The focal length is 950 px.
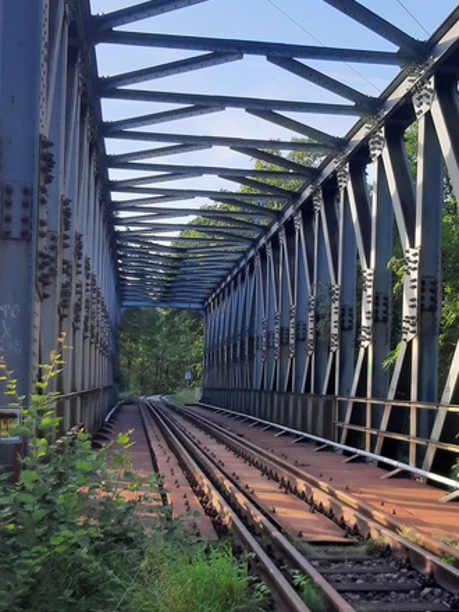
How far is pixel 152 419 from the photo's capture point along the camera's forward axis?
3505cm

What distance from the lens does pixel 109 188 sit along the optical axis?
966 inches

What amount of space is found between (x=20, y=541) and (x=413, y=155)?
18231 millimetres

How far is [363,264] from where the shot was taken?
16.5 m

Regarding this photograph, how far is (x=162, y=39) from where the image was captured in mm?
13786

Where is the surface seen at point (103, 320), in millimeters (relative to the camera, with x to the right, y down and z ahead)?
(-3209, 391, 24585)

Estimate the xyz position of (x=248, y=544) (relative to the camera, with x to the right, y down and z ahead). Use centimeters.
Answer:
(15, 191, 749)

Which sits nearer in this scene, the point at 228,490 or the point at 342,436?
the point at 228,490

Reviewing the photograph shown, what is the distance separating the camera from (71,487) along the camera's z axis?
634cm

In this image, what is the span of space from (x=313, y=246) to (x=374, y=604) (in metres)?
18.1

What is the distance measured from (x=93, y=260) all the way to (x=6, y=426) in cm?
1517

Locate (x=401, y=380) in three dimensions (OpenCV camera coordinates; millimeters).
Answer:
(2559, 1109, 13916)

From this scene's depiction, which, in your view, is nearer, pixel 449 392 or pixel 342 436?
pixel 449 392

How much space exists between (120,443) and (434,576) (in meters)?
2.56

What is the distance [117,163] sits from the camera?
71.2ft

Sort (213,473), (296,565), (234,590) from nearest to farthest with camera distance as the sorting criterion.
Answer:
(234,590), (296,565), (213,473)

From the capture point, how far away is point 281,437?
879 inches

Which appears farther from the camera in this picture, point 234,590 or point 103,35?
point 103,35

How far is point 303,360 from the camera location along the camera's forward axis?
22.8 m

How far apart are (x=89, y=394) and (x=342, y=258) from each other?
617 cm

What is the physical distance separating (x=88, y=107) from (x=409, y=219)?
18.9 feet

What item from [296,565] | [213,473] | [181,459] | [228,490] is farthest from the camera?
[181,459]

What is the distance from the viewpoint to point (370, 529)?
331 inches
